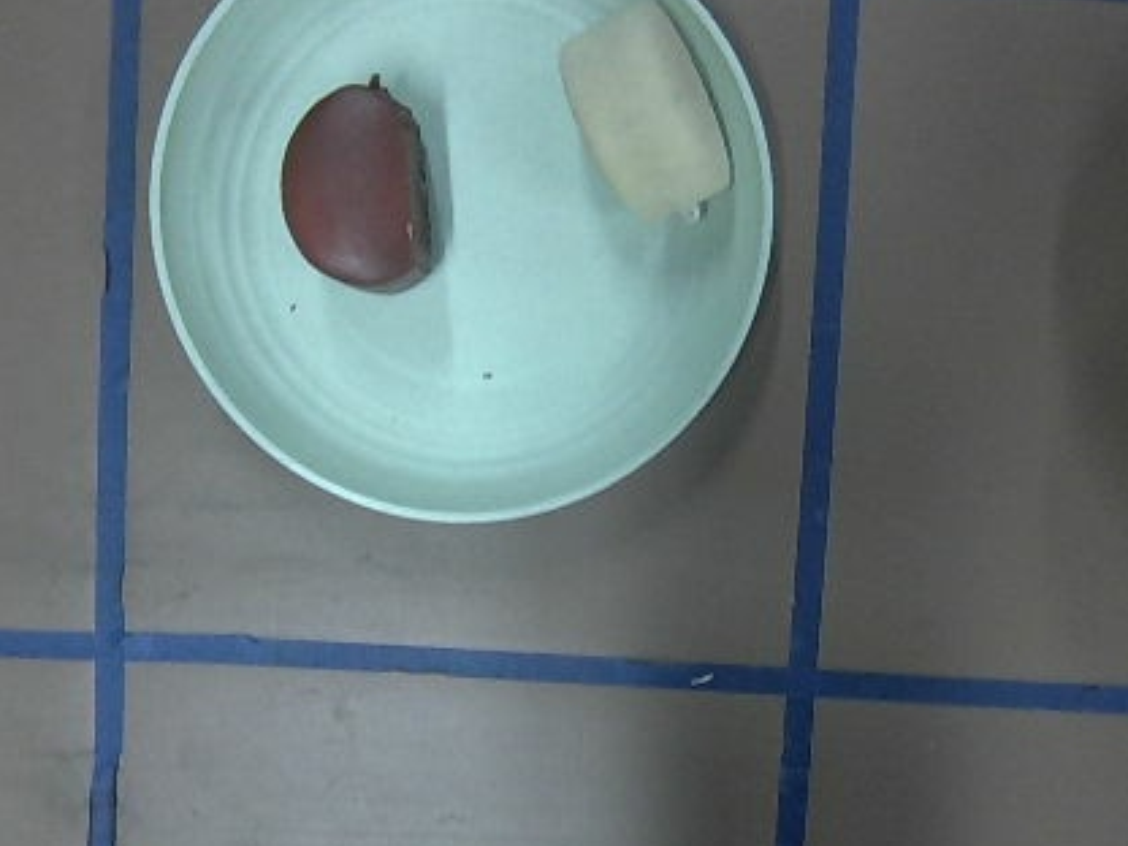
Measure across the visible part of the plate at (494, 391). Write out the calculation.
Physical size: about 20.0 cm
Edge pixels: (153, 206), (771, 206)
Size in pixels = 771 - 153 = 618 px
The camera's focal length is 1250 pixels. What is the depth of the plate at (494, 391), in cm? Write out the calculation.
Distance = focal length * physical size / size in pixels = 1250 * 20.0 / 618 = 40.5 cm
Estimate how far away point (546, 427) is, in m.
0.429
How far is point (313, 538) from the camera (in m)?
0.437
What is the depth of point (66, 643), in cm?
44.0
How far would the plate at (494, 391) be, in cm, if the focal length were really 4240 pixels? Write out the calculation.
Distance = focal length * physical size / size in pixels = 4240 * 20.0 / 618 = 137.2 cm
